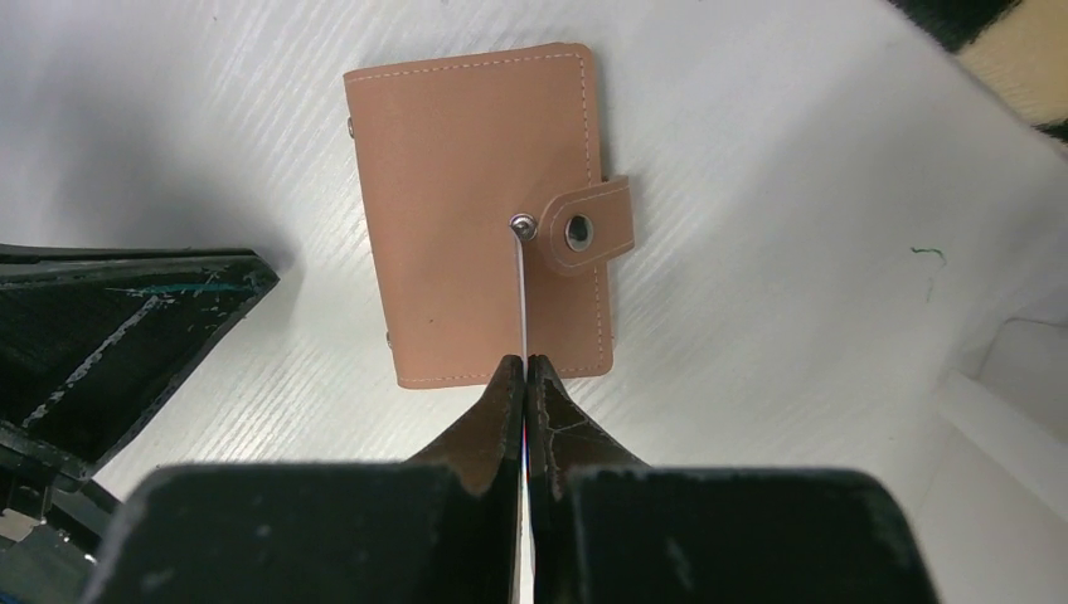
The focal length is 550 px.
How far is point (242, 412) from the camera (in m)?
0.227
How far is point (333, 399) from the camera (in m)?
0.217
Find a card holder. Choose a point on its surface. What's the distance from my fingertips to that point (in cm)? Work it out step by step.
Where the fingertips would meet: pixel (525, 365), depth ≈ 15.0 cm
Card holder: pixel (472, 126), depth ≈ 16.3 cm
Forward = object depth - fingertip depth = 16.3 - 15.0 = 1.3 cm
Right of the fingertips ≈ -1.6 cm
Down from the fingertips ≈ -7.0 cm
Distance = sqrt(forward^2 + right^2 + down^2) = sqrt(1.3^2 + (-1.6)^2 + (-7.0)^2) = 7.3 cm
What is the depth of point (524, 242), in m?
0.172
